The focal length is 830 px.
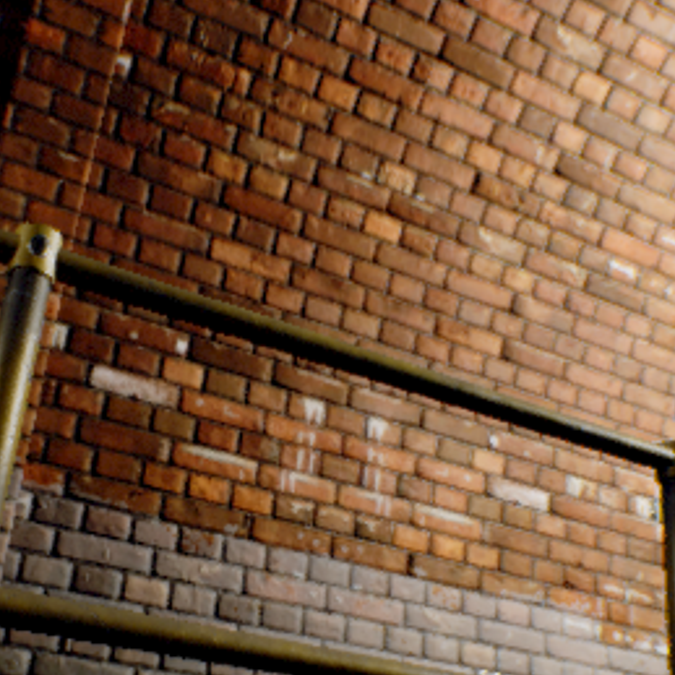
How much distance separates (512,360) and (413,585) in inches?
40.4

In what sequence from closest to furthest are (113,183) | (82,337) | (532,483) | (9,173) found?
(9,173), (82,337), (113,183), (532,483)

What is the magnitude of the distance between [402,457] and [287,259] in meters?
0.83

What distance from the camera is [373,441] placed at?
306cm

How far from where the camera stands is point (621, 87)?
11.7 ft

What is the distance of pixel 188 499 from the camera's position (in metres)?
2.62

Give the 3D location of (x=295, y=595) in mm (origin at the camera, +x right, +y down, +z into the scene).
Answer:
(-142, 860, 2679)

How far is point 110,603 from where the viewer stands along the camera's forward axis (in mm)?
2362

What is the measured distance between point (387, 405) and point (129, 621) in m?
2.16

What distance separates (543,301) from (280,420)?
128 centimetres

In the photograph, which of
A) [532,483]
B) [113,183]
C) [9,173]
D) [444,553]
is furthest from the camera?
[532,483]

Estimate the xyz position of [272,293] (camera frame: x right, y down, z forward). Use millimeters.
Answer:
(-246, -141, 3023)

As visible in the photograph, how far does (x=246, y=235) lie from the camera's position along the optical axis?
3018 mm

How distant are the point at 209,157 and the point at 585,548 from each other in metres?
2.07

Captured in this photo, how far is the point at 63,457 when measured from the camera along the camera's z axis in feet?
8.10

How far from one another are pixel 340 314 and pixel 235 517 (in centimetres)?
87

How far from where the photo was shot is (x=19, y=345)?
1.10 meters

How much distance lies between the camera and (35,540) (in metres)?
2.33

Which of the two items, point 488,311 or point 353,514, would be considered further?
point 488,311

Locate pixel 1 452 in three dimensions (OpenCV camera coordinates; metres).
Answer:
(-0.44, 0.15, 1.03)

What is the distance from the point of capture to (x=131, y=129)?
9.42 ft

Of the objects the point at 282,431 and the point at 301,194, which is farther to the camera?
the point at 301,194

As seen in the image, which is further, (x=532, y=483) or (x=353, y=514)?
(x=532, y=483)
